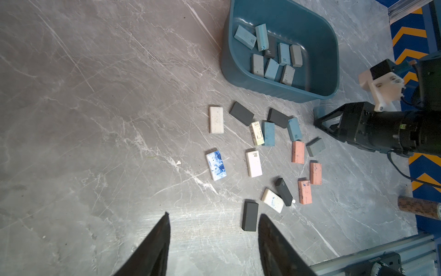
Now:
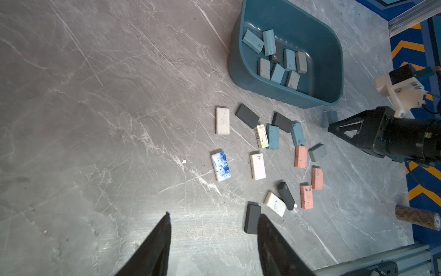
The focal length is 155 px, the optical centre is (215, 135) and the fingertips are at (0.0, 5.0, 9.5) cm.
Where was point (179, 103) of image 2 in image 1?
[172, 104]
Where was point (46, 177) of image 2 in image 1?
[42, 184]
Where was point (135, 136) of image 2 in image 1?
[128, 140]
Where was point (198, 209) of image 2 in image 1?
[194, 209]
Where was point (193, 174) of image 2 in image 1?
[189, 175]
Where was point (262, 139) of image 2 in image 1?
[258, 136]
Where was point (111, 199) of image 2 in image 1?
[107, 203]
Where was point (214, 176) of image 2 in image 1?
[210, 175]
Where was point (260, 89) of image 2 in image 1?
[253, 86]
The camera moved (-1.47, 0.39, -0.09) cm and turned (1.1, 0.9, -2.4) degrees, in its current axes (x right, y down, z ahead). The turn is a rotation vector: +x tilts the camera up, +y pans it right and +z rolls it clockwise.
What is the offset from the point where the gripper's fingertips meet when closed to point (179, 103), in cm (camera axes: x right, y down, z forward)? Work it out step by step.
In image 1: (172, 104)
Lens distortion: small
Corrected for the turn = (172, 104) rotated by (-1.1, -0.9, 2.4) degrees = (171, 105)
Parallax in x = 171 - 179 = -8 px, too small to triangulate
Estimated depth ~ 26.0 cm
Right of the camera ~ -6.0 cm
Down from the camera ~ -5.1 cm
From the fingertips = (right, down, depth) - fingertips = (-6.0, -5.1, 26.0) - (0.0, 5.0, 9.5) = (-6.0, -10.1, 16.5) cm
Would the fingertips close on that exact spot? no
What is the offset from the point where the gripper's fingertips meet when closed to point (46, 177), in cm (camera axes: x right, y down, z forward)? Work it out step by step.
In image 1: (42, 184)
Lens distortion: small
Corrected for the turn = (42, 184) rotated by (-1.1, -0.9, 2.4) degrees = (33, 181)
Parallax in x = 33 - 46 = -13 px
Pixels from centre = 33 - 215 = -182 px
Depth = (focal length * move right - pixels from centre * move ahead) / parallax = (155 * (-1.47) - (-182) * (-0.09)) / (-13) = (-227.85 - 16.38) / (-13) = -244.23 / (-13) = 18.8 cm
Right of the camera ~ -20.7 cm
Down from the camera ~ 4.8 cm
From the fingertips = (right, down, depth) - fingertips = (-20.7, 4.8, 18.8) - (0.0, 5.0, 9.5) = (-20.7, -0.2, 9.3) cm
Would the fingertips close on that exact spot? no
